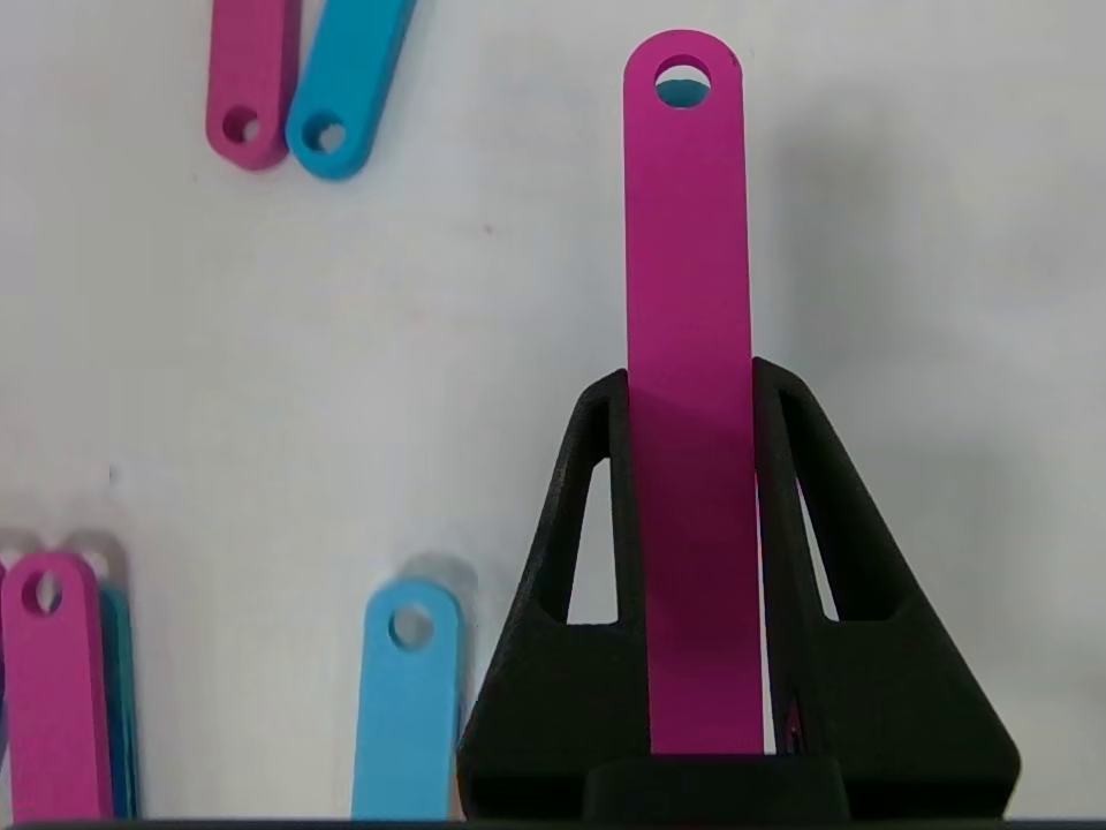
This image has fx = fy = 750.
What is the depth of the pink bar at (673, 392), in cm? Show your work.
True size ≈ 2.1 cm
Edge pixels: (628, 394), (752, 390)
Size in the image = √((752 − 628)² + (394 − 390)²) = 124 px
Depth = focal length × true size / size in the image = 750 × 2.1 / 124 = 12.7 cm
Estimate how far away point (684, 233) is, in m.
0.128
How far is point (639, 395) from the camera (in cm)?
12.6
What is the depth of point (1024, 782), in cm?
15.1
